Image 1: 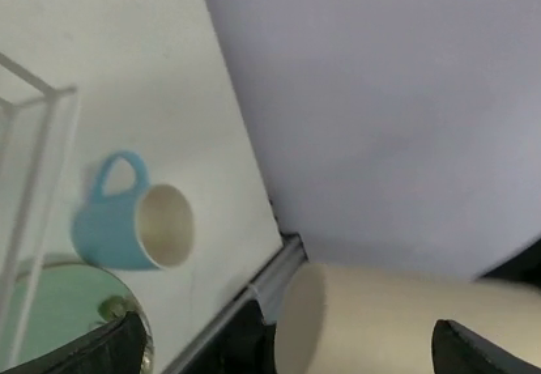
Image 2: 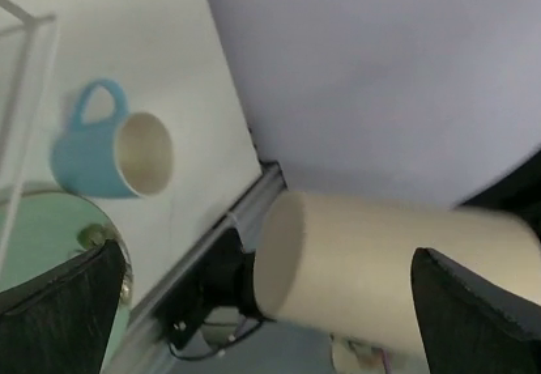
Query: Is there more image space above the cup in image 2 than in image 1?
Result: No.
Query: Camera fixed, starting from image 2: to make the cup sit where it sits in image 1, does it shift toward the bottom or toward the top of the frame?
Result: Toward the bottom.
